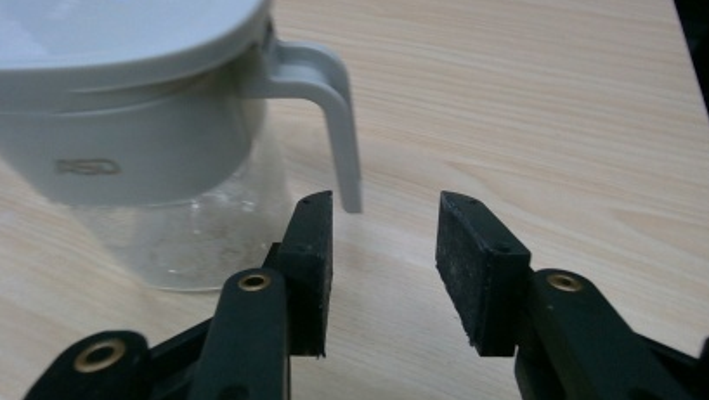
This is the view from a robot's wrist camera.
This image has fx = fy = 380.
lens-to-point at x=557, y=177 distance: 20.9cm
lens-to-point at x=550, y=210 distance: 19.6cm
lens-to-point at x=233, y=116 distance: 11.4cm
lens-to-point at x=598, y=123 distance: 23.6cm
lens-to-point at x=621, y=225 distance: 18.9cm
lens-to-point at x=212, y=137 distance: 11.1cm
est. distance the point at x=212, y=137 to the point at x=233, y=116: 0.9cm
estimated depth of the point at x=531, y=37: 30.0cm
